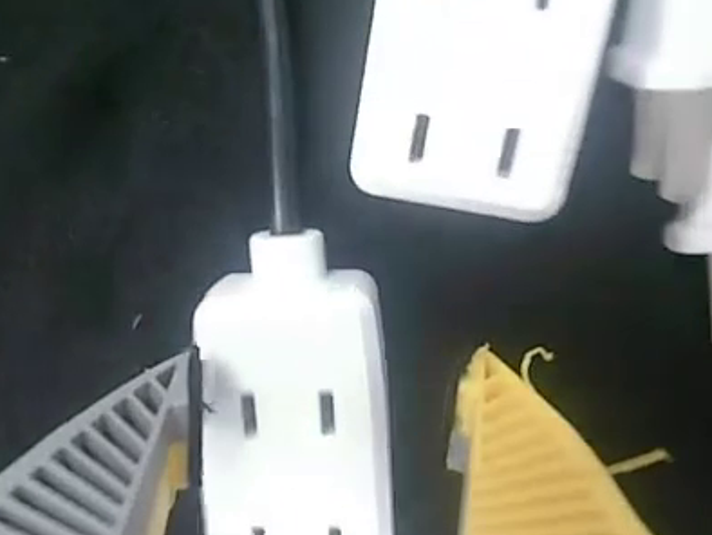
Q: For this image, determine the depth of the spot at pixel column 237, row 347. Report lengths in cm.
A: 12.0 cm
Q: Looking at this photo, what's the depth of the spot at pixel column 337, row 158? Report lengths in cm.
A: 13.0 cm
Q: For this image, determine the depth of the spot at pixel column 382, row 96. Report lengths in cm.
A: 11.0 cm
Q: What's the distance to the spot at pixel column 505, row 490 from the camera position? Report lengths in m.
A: 0.099 m
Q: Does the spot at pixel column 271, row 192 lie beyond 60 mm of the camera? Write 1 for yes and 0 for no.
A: 1
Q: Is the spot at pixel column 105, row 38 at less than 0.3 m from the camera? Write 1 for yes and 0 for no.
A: 1
